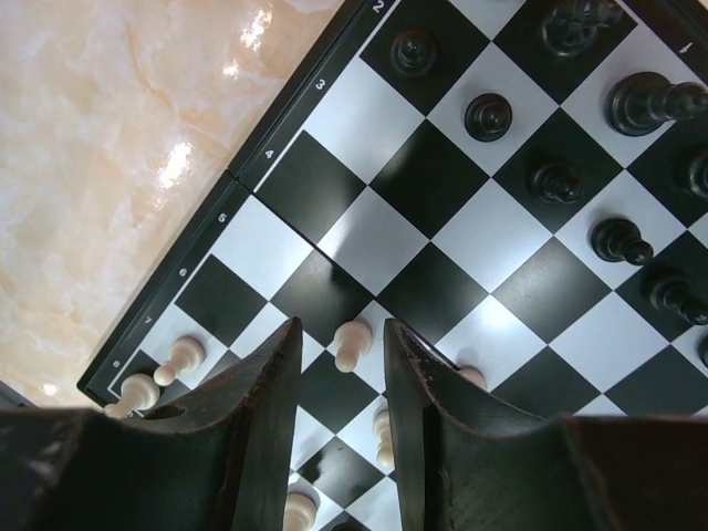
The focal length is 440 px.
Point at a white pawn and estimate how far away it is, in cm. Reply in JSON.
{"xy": [188, 354], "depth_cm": 19.1}
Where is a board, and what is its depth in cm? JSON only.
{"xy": [360, 205], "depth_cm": 16.6}
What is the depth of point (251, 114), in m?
0.18
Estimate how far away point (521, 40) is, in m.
0.14
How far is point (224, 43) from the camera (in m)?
0.17
